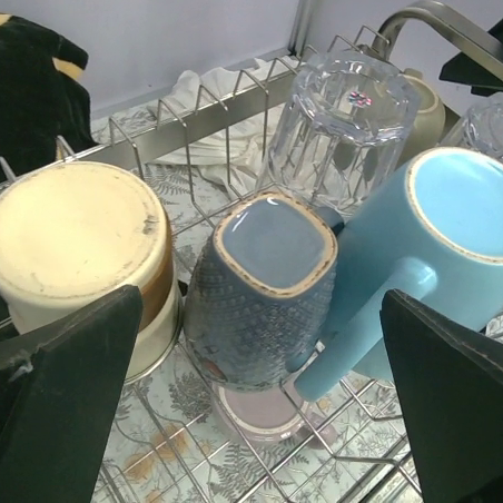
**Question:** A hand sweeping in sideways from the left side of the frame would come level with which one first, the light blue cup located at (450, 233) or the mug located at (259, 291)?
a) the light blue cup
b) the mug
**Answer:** b) the mug

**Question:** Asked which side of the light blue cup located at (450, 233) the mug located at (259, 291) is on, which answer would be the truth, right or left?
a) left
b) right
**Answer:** a) left

